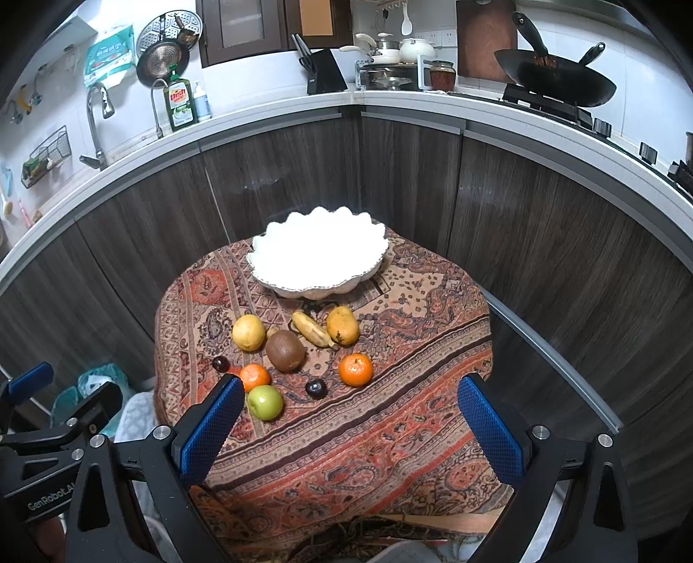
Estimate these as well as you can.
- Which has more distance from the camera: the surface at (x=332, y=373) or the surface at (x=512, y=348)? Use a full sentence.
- Between the surface at (x=332, y=373) and the surface at (x=512, y=348), the one that lies farther from the camera is the surface at (x=512, y=348).
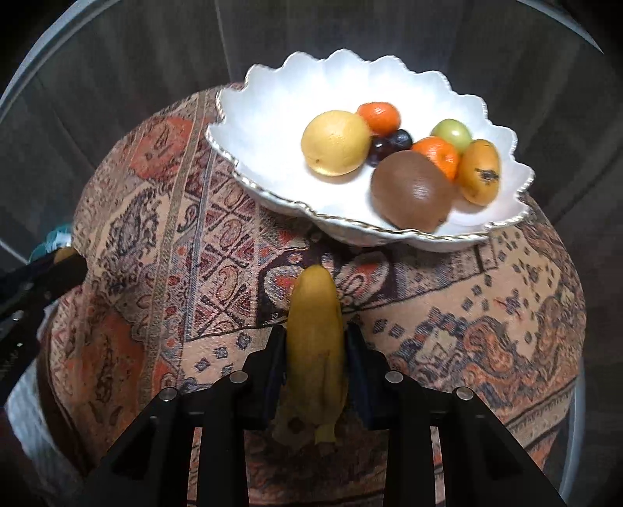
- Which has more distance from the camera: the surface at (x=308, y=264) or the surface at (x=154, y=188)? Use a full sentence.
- Between the surface at (x=308, y=264) and the surface at (x=154, y=188), the one that lies farther from the camera is the surface at (x=154, y=188).
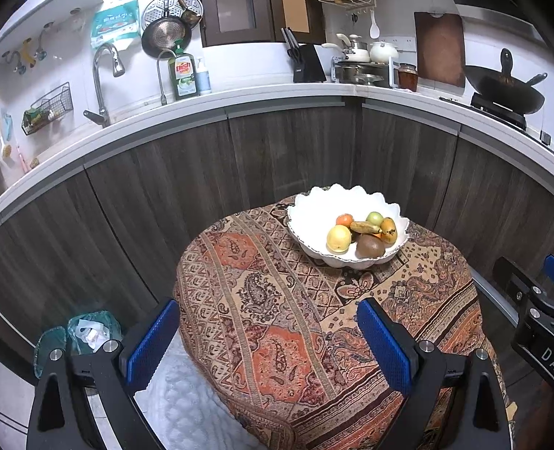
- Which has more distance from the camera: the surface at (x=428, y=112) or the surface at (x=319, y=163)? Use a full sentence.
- Between the surface at (x=428, y=112) and the surface at (x=319, y=163), the one that lies farther from the camera is the surface at (x=319, y=163).
